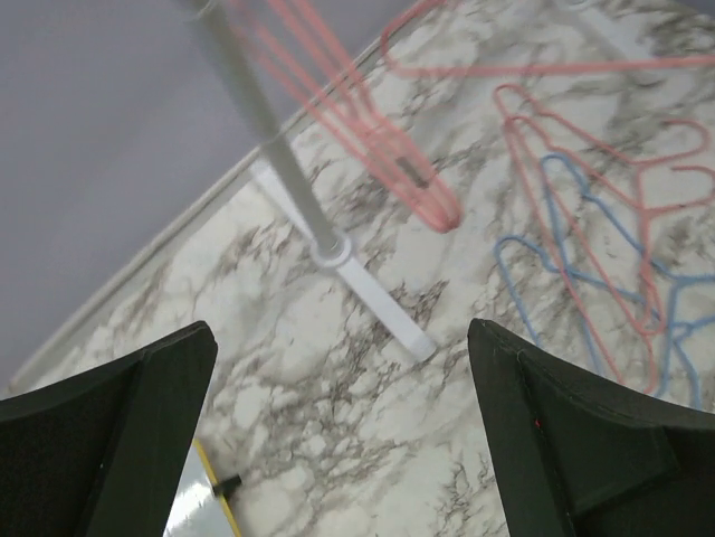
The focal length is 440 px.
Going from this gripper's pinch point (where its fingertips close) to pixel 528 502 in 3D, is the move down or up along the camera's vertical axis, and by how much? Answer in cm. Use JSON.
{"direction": "down", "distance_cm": 3.4}

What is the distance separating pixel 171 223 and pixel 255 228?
5.39 inches

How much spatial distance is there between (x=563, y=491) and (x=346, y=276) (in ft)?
1.590

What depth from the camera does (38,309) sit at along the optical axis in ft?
1.928

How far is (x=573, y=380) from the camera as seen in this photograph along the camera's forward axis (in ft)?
0.293

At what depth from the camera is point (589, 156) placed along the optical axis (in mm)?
585

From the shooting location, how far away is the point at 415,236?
0.587 m

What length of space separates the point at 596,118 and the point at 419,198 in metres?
0.270

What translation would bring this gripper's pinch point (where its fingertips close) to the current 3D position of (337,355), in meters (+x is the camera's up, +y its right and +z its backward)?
(-0.083, -0.023, -0.401)

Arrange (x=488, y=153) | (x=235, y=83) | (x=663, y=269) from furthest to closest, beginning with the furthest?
(x=488, y=153) > (x=663, y=269) > (x=235, y=83)

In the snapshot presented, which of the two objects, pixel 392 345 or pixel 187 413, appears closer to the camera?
pixel 187 413

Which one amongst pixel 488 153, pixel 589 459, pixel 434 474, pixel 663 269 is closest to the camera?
pixel 589 459

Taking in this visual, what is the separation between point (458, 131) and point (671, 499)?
0.628 meters

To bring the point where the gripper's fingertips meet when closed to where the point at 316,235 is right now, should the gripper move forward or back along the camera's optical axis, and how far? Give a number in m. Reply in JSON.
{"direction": "forward", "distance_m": 0.367}

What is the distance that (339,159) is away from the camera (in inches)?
25.55

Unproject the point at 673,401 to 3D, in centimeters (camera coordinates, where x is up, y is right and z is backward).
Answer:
(-13.7, 33.9, -47.1)

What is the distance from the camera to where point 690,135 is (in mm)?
571

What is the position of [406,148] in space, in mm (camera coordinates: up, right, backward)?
(182, 64, -634)

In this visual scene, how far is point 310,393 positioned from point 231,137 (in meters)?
0.384

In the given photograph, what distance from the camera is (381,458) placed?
0.501 m

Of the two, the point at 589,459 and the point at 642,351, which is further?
the point at 642,351

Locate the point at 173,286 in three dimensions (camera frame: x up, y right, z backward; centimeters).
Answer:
(-1.8, -26.8, -62.2)

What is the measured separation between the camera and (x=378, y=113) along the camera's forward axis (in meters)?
0.665

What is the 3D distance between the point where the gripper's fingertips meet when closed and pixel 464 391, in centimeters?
40.1

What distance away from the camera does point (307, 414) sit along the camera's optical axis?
53.1cm

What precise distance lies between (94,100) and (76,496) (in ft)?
1.683

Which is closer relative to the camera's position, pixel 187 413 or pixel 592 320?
pixel 187 413
